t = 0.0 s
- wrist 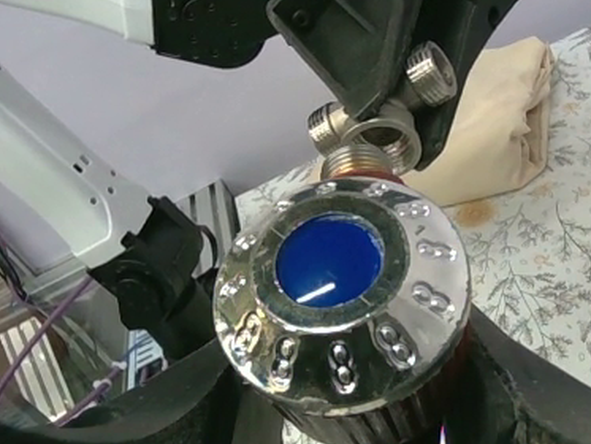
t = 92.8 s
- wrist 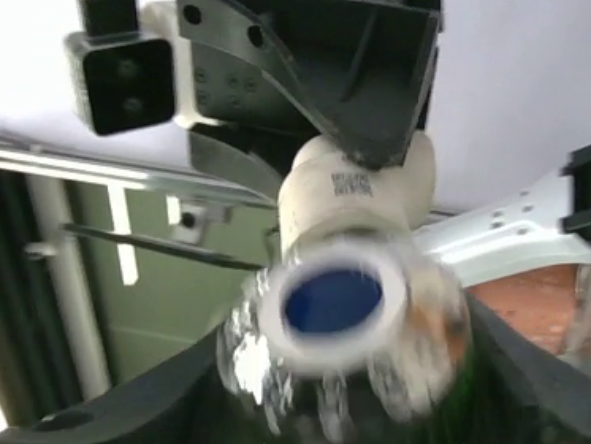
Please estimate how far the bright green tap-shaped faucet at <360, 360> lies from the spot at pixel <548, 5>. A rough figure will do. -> 65 centimetres
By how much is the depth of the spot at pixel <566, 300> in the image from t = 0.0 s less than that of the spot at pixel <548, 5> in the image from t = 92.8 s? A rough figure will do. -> 18 centimetres
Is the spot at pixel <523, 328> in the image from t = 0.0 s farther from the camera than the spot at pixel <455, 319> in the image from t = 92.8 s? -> yes
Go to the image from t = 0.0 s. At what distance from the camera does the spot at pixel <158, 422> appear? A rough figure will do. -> 7 centimetres
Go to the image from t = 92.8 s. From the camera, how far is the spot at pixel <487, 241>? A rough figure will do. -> 47 centimetres
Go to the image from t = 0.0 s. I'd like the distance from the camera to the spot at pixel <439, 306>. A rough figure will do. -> 8 centimetres
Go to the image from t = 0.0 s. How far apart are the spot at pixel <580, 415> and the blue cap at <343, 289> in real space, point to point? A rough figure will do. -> 3 centimetres
